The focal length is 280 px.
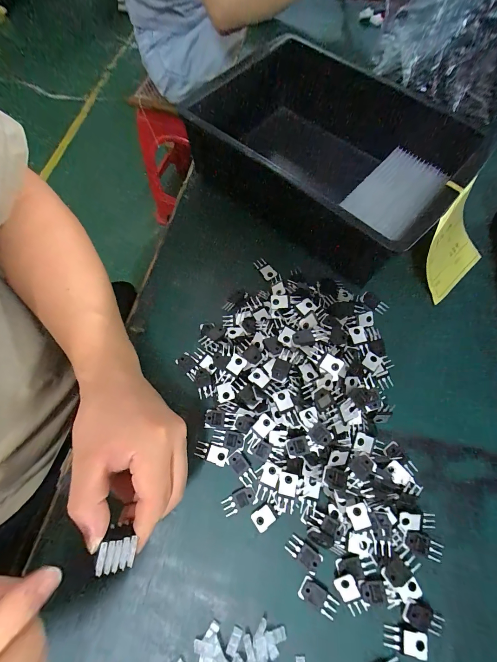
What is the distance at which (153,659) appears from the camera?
0.213 meters

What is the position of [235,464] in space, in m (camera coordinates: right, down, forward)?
(-0.012, 0.122, 0.258)

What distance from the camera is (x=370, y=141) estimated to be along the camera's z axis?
481 millimetres

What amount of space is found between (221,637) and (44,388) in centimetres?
28.0

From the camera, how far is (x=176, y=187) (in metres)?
1.084

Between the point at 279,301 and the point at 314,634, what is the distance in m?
0.276

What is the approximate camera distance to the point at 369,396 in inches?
10.12

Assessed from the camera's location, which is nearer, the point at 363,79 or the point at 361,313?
the point at 361,313

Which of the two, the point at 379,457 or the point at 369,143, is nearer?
the point at 379,457

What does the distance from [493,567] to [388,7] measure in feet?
2.874

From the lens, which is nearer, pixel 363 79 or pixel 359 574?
pixel 359 574

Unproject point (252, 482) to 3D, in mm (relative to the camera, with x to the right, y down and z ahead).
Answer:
(4, 136, 254)

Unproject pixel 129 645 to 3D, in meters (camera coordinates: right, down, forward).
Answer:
(-0.092, 0.242, 0.217)

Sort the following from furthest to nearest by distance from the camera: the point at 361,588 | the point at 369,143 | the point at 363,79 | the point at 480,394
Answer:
the point at 369,143 > the point at 363,79 > the point at 480,394 > the point at 361,588

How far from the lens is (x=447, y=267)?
324mm

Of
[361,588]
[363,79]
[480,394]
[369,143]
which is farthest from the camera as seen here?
[369,143]

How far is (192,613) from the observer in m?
0.224

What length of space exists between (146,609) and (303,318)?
0.274 meters

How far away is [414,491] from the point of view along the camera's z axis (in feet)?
0.788

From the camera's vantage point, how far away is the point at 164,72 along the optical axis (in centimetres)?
76.5

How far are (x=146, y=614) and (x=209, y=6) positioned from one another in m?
1.083

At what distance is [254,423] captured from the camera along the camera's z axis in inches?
10.30
